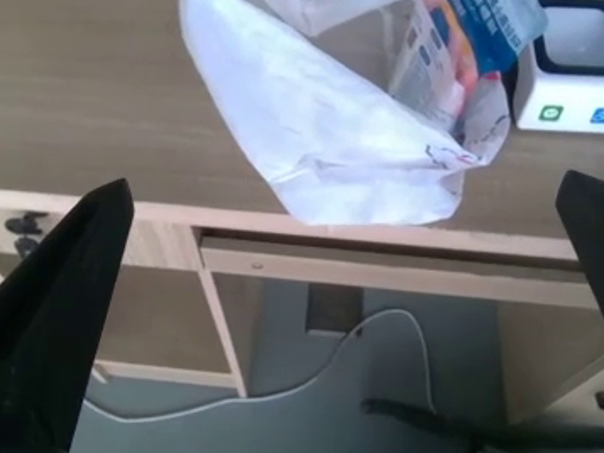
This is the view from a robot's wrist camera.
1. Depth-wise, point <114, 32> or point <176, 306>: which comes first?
Point <114, 32>
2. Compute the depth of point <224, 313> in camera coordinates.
71.2 centimeters
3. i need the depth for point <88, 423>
101.4 centimeters
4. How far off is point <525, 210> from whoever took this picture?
45.0 centimeters
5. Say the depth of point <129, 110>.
49.2 centimeters
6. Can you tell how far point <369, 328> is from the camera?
112.2 centimeters
